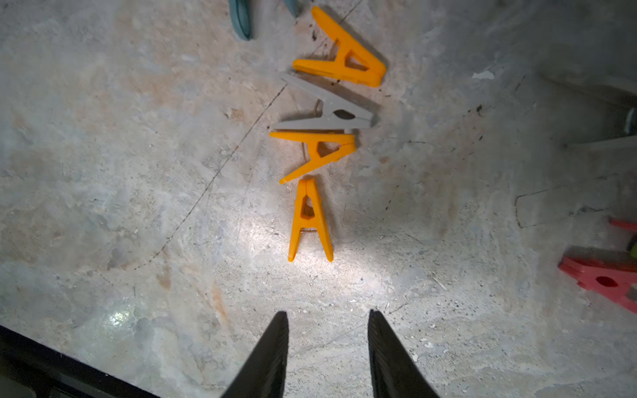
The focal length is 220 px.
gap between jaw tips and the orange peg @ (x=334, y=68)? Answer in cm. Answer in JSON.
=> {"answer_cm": 11.9}
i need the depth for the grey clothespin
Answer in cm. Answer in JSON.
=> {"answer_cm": 13.2}
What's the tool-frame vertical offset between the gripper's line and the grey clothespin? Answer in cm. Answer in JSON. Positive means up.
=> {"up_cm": 6.9}
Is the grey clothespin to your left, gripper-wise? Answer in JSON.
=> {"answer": false}
